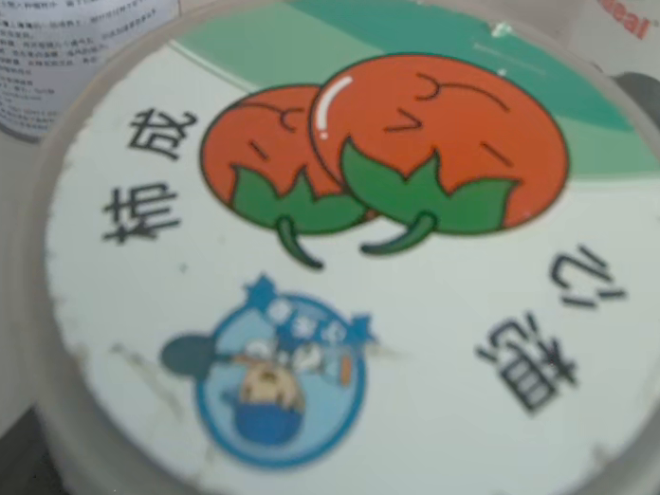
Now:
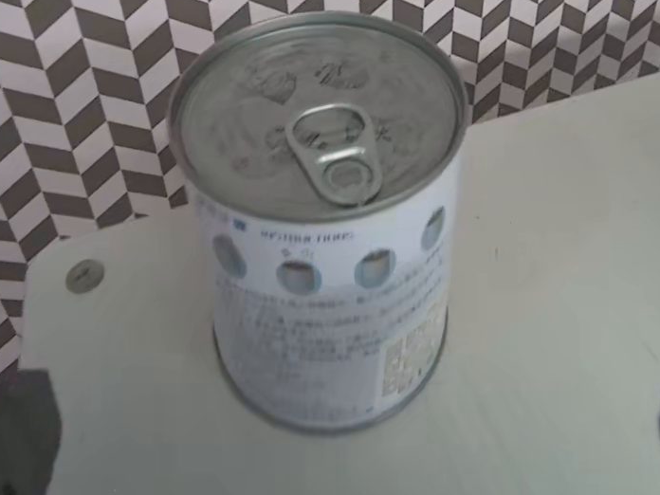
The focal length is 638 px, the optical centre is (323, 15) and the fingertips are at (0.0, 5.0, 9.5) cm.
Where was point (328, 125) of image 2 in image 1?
out of view
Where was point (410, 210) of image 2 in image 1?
out of view
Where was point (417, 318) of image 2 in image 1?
[129, 37]
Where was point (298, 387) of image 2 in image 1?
[32, 95]
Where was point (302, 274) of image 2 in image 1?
out of view
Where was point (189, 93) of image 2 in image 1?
out of view
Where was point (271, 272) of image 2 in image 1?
out of view
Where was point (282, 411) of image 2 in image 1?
[25, 125]
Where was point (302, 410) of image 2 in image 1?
[40, 120]
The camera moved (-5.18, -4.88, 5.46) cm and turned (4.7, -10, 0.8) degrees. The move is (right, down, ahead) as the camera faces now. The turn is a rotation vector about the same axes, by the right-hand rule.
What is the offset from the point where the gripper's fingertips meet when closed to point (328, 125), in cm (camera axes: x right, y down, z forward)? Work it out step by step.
Match in image 1: out of view, so can't triangulate
Estimated depth ≈ 15.5 cm
Right of the camera ≈ 0.1 cm
Down from the camera ≈ 2.5 cm
Offset = (right, down, depth) − fingertips = (0.1, 2.5, 15.5) − (0.0, 5.0, 9.5) = (0.1, -2.5, 6.0) cm
Between the fingers? no
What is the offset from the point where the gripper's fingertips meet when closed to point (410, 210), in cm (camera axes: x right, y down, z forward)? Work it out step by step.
Match in image 1: out of view, so can't triangulate
Estimated depth ≈ 14.1 cm
Right of the camera ≈ 1.9 cm
Down from the camera ≈ 4.0 cm
Offset = (right, down, depth) − fingertips = (1.9, 4.0, 14.1) − (0.0, 5.0, 9.5) = (1.9, -1.0, 4.6) cm
Between the fingers? no
